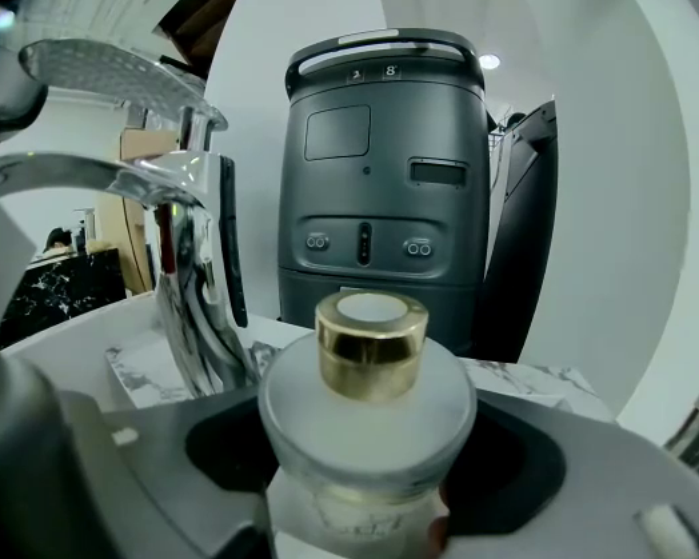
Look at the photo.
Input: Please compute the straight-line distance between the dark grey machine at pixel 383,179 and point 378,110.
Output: Close to 16.0 centimeters.
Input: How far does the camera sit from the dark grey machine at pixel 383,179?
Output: Around 39.2 centimeters.
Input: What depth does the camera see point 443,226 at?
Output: It's 38.2 centimeters away.
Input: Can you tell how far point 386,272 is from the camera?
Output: About 43.0 centimeters from the camera.
